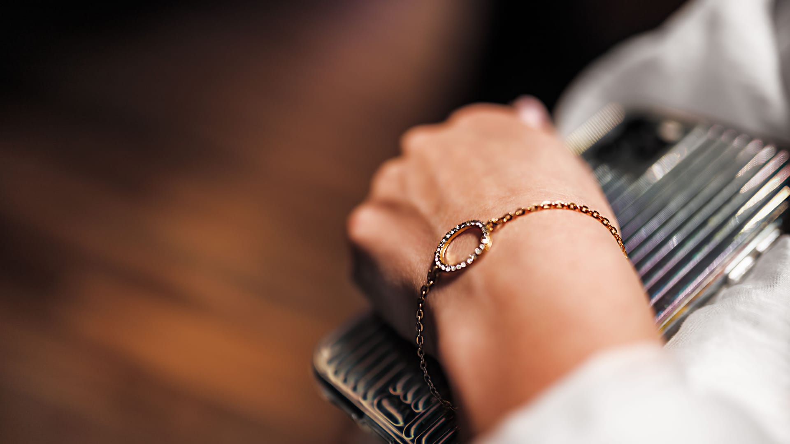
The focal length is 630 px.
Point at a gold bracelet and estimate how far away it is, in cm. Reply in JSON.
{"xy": [474, 257], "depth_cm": 17.0}
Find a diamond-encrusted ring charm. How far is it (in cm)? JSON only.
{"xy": [472, 255], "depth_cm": 17.1}
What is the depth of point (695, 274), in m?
0.193
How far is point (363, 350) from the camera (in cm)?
20.6
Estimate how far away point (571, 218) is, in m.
0.165
